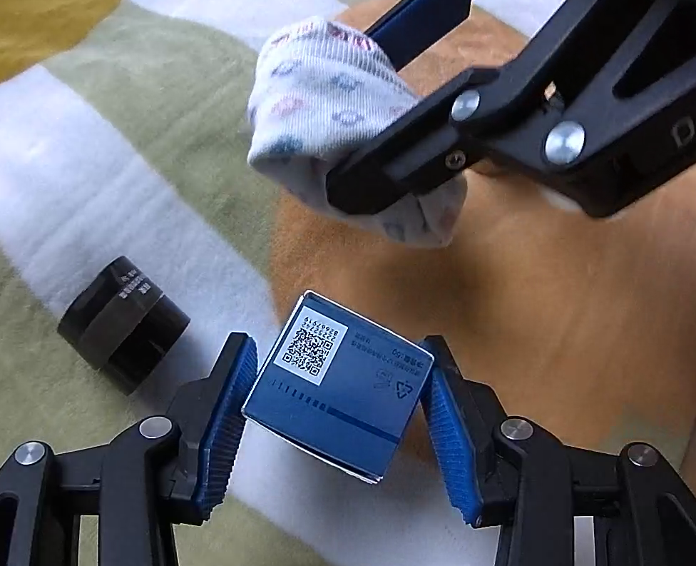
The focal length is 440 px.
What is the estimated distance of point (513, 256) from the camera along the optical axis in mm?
151

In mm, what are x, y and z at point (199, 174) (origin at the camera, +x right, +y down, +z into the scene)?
(-58, -42, 156)

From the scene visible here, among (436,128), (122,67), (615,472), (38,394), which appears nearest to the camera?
(615,472)

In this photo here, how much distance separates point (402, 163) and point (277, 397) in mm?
64

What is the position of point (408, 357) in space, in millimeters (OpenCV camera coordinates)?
(15, 19, 105)

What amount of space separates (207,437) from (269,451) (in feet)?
0.185

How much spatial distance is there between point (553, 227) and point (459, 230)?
0.041 metres

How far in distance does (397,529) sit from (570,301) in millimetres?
101

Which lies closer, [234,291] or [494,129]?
[494,129]

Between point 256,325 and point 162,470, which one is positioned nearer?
point 162,470

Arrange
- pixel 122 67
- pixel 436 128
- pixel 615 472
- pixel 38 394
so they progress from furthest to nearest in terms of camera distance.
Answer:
pixel 122 67
pixel 38 394
pixel 436 128
pixel 615 472

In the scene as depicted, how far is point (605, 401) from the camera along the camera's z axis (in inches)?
5.19

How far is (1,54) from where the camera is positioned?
16.3cm

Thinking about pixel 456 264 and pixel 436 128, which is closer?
pixel 436 128

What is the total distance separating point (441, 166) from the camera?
0.097 meters

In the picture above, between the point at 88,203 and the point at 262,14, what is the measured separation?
0.438ft

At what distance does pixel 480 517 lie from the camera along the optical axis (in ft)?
0.221

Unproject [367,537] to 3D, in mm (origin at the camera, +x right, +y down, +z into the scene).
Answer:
(7, 83, 121)

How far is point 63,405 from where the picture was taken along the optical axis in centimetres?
11.9

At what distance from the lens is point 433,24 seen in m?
0.124

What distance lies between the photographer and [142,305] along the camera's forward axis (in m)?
0.119

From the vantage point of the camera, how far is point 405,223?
0.125 meters
